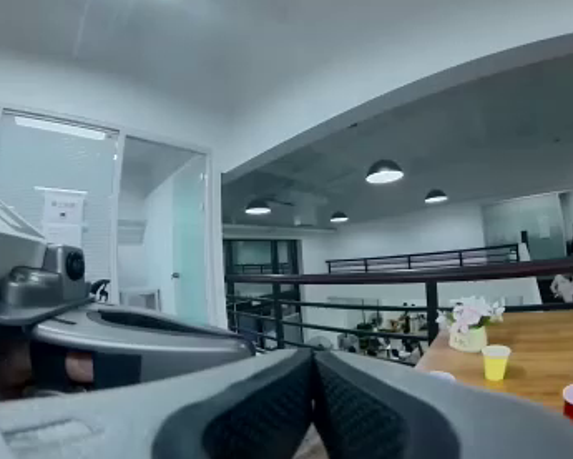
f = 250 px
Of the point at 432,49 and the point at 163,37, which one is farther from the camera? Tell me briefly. Looks like the point at 163,37.
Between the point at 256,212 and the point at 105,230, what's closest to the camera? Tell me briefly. Looks like the point at 105,230.
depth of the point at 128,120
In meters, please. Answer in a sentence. I'd estimate 2.18 m.
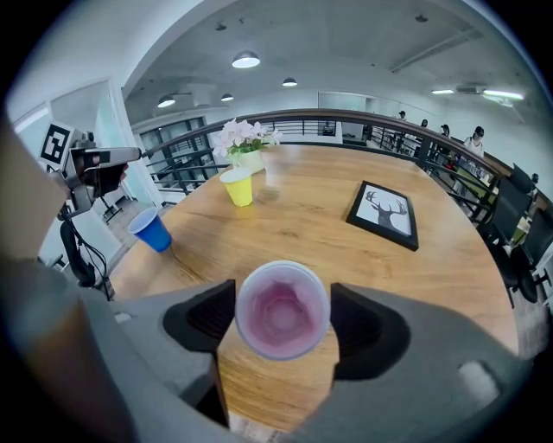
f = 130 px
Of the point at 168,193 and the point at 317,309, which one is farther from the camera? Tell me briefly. Looks like the point at 168,193.
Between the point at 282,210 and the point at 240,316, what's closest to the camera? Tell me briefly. Looks like the point at 240,316.
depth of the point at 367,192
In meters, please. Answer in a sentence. I'd estimate 0.31 m.
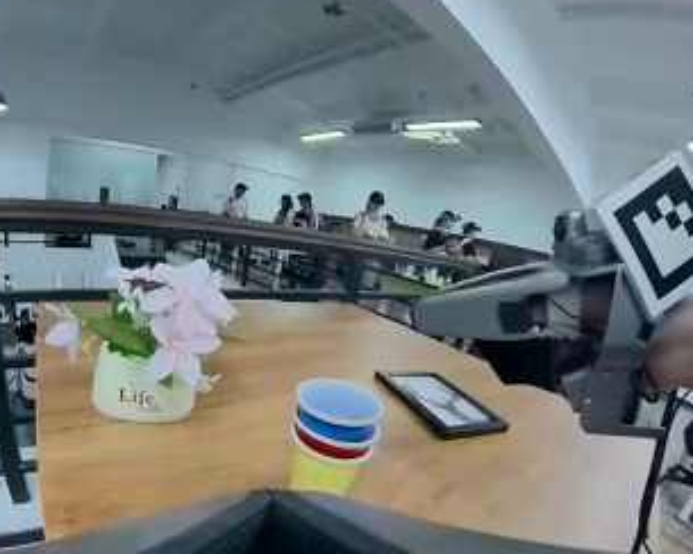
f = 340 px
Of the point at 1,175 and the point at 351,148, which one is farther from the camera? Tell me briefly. Looks like the point at 351,148.
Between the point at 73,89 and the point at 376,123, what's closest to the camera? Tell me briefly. Looks like the point at 73,89.
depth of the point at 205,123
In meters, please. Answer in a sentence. I'd estimate 5.61 m.
